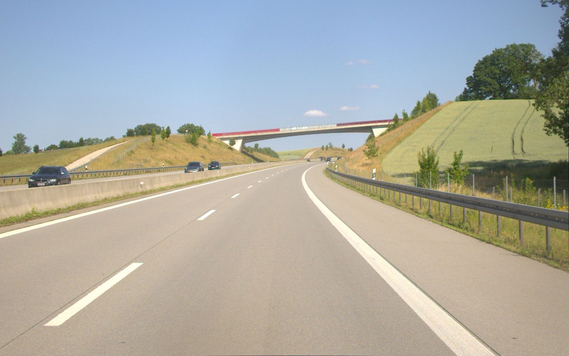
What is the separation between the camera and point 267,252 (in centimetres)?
1755

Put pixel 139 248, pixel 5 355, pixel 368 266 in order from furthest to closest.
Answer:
pixel 139 248 > pixel 368 266 > pixel 5 355

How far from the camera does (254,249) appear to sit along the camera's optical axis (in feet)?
59.8

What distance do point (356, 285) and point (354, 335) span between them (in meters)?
3.89

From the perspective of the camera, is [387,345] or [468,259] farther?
[468,259]

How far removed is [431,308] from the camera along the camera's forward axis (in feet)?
35.7

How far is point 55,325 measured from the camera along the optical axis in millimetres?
9582

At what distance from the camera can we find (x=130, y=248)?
18072mm

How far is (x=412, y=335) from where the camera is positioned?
30.3 feet

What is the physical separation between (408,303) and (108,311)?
3.28 metres

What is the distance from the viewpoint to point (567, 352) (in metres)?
8.31

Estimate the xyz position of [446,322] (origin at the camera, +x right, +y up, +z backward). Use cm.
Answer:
(160, -143, -990)

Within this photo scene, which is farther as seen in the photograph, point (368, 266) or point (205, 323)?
point (368, 266)

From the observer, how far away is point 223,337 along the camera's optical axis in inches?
352

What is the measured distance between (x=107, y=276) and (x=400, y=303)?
4440 millimetres

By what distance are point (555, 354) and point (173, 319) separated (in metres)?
3.70

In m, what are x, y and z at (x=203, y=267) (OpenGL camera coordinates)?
(-1.16, -1.36, -14.91)

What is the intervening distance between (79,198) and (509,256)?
19369 millimetres

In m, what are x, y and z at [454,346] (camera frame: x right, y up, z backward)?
(1.45, -1.45, -8.60)

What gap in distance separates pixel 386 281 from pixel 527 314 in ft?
10.3

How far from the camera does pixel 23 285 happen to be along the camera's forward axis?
1262cm

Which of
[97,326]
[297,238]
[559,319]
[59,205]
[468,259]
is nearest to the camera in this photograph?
[97,326]

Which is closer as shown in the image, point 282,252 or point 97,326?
point 97,326
